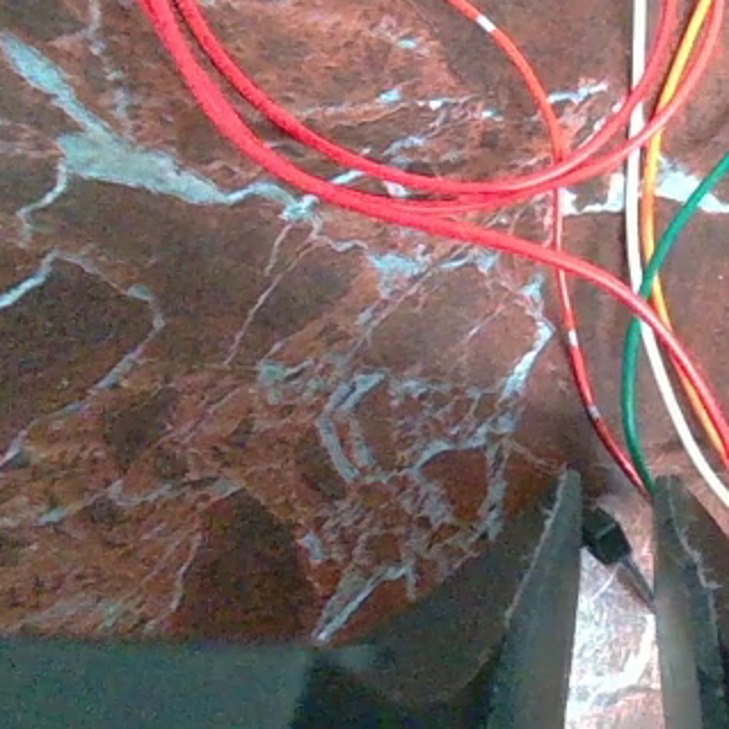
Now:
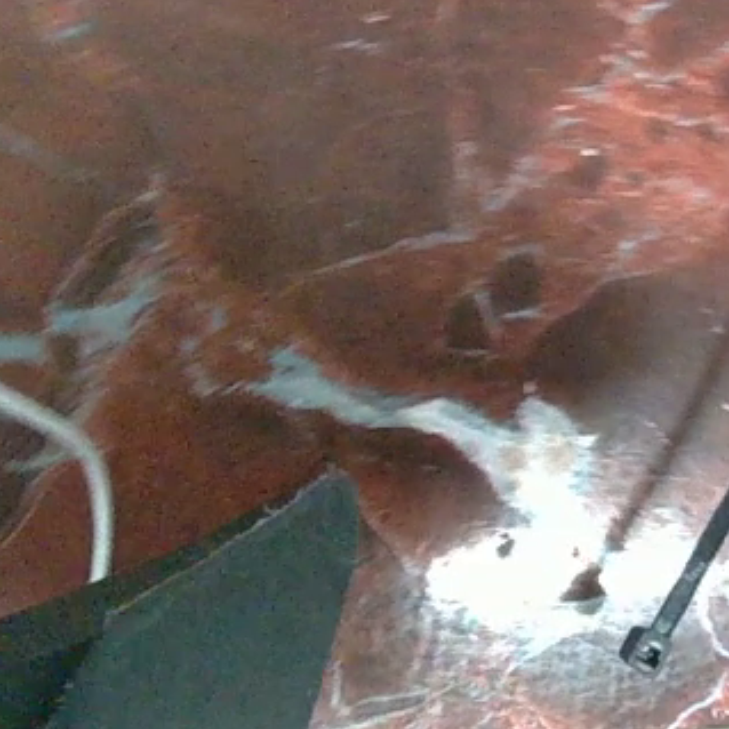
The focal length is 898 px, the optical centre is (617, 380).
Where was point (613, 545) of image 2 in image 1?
out of view
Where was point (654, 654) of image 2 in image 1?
out of view
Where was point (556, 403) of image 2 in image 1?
out of view
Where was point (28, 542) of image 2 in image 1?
out of view
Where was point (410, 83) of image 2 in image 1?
out of view
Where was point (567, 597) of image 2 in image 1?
out of view
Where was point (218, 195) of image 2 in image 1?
out of view
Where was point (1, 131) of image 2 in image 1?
out of view
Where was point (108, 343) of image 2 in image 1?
out of view
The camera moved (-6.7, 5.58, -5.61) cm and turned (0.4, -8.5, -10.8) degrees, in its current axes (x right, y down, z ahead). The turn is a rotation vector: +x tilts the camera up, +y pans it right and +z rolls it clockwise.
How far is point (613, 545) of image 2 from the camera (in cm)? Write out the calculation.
In image 1: out of view, so can't triangulate
Estimated depth ~ 18.2 cm
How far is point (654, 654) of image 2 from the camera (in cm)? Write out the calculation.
In image 1: out of view, so can't triangulate
Estimated depth ~ 19.0 cm
